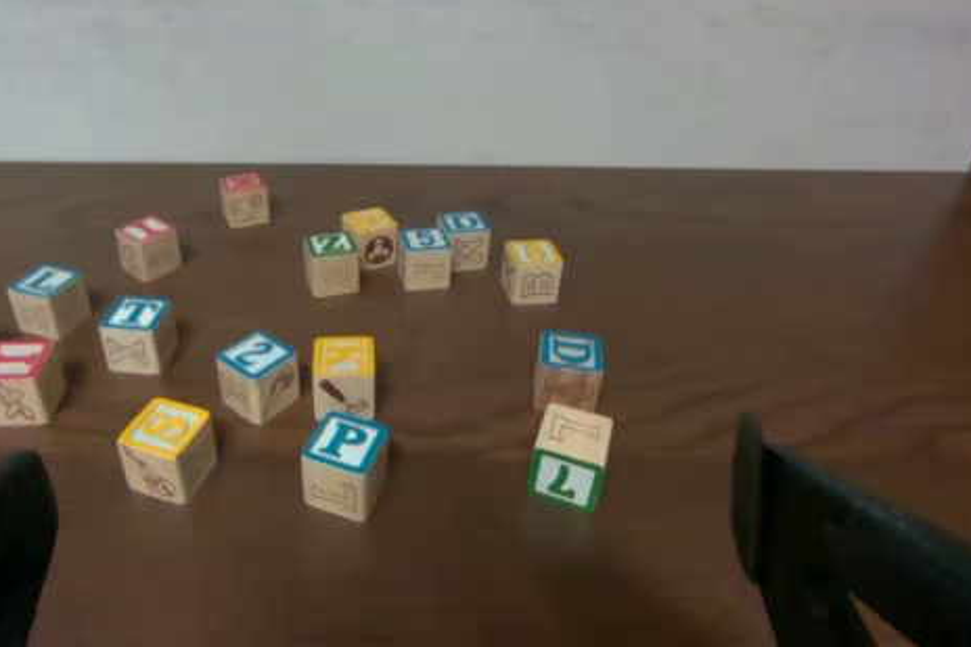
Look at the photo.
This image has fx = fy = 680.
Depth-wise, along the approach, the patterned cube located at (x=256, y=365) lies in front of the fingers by 210 mm.
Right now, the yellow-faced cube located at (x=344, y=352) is 248 mm from the gripper tips.
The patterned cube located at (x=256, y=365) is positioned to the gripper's left.
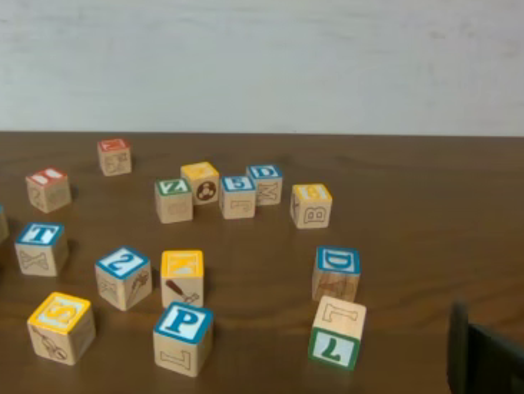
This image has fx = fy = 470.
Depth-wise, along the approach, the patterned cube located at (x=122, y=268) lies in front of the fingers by 212 mm.
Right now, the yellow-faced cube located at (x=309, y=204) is 345 mm from the gripper tips.
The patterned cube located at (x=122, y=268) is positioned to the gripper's left.
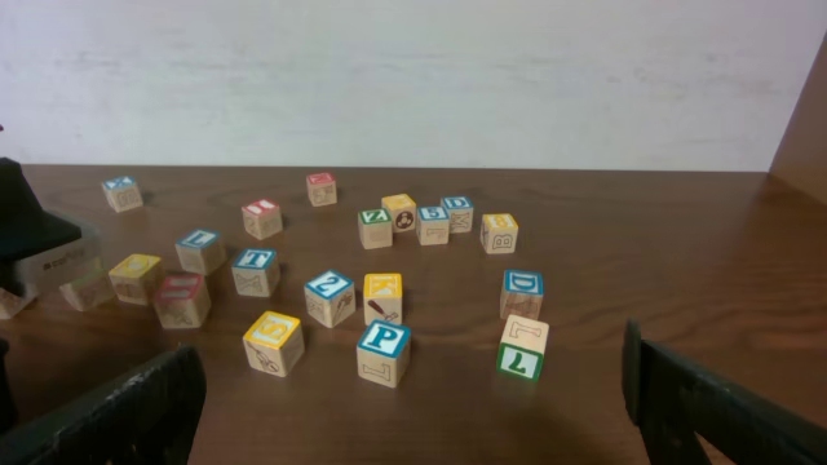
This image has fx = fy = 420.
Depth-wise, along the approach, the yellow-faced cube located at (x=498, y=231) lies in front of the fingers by 317 mm.
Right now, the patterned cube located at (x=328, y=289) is 248 mm from the gripper tips.
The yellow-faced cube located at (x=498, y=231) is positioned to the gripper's right.
